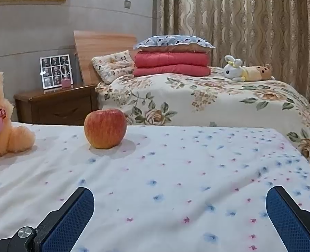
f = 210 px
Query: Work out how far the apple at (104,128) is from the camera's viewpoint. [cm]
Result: about 40.4 cm
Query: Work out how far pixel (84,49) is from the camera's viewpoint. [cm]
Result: about 159.7 cm
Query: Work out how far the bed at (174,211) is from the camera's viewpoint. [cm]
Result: about 24.3 cm
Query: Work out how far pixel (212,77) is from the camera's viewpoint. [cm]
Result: about 140.0 cm
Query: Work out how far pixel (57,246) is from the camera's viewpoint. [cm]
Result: about 7.1 cm
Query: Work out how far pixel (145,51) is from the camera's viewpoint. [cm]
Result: about 152.8 cm
